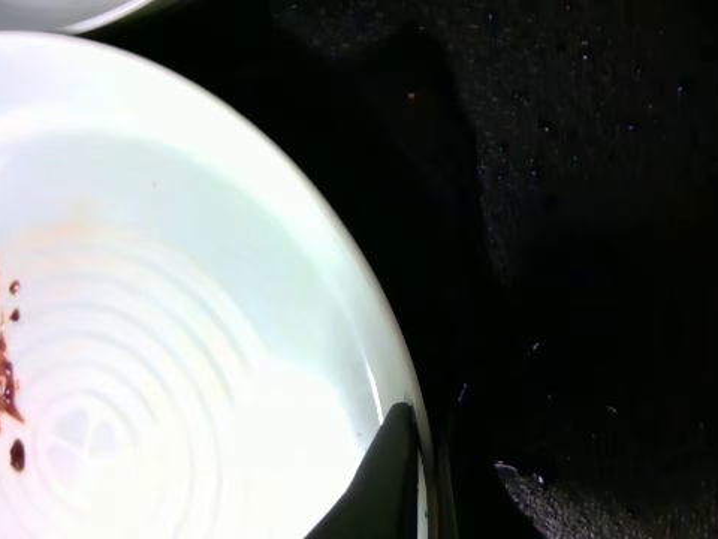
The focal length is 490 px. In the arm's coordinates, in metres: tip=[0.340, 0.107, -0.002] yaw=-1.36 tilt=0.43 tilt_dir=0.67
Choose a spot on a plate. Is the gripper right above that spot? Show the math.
Plate: pixel (172, 345)
Where the gripper would land: (424, 440)
Gap right in the image ≈ -0.056 m
Gap up in the image ≈ 0.017 m
Image right, in the arm's axes = (cos(yaw), sin(yaw)) = (cos(-1.36), sin(-1.36)) = (0.209, -0.978)
Image up, in the arm's axes = (-sin(yaw), cos(yaw)) = (0.978, 0.209)
Move = gap right × image right + gap up × image up = -0.056 × (0.209, -0.978) + 0.017 × (0.978, 0.209) = (0.005, 0.058) m
Target = tip + move = (0.340, 0.107) + (0.005, 0.058) = (0.345, 0.165) m
Length of the move = √(0.005² + 0.058²) = 0.058 m
Lined up (within 0.02 m)? 0.058 ≥ 0.02, so no
